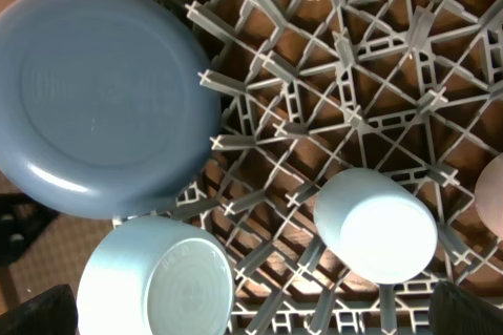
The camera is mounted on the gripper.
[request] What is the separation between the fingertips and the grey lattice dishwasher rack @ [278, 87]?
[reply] 0.271 metres
